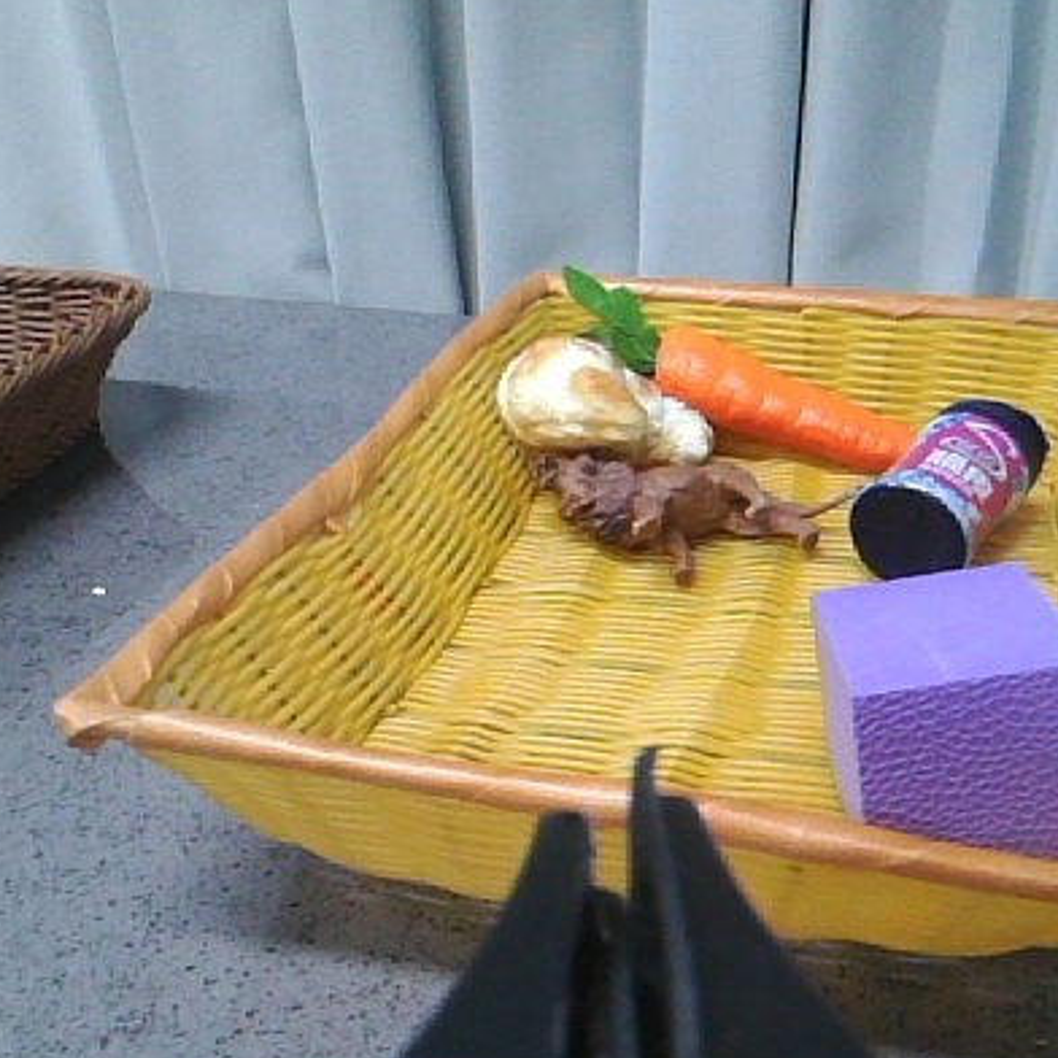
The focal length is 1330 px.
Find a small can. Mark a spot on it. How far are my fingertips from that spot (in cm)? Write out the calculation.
Where the fingertips would meet: pixel (630, 908), depth ≈ 11.7 cm
Small can: pixel (924, 519), depth ≈ 48.6 cm
Forward = object depth − fingertip depth = 48.6 − 11.7 = 36.9 cm
Right of the fingertips ≈ 11.7 cm
Down from the fingertips ≈ -4.1 cm
Distance = √(forward² + right² + down²) = √(36.9² + 11.7² + (-4.1)²) = 38.9 cm
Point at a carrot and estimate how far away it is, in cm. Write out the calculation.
Location: (746, 398)
Edge pixels: (709, 415), (741, 350)
Span in pixels = √((741 − 709)² + (415 − 350)²) = 72 px
Actual span ≈ 3.4 cm
Depth = focal length × actual span ÷ span in pixels = 1330 × 3.4 ÷ 72 = 62.8 cm
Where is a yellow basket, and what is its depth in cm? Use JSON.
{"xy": [416, 667], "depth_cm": 45.2}
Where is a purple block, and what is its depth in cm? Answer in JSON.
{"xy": [956, 676], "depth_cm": 32.9}
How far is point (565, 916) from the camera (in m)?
0.092
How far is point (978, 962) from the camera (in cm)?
35.6
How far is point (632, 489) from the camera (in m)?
0.516
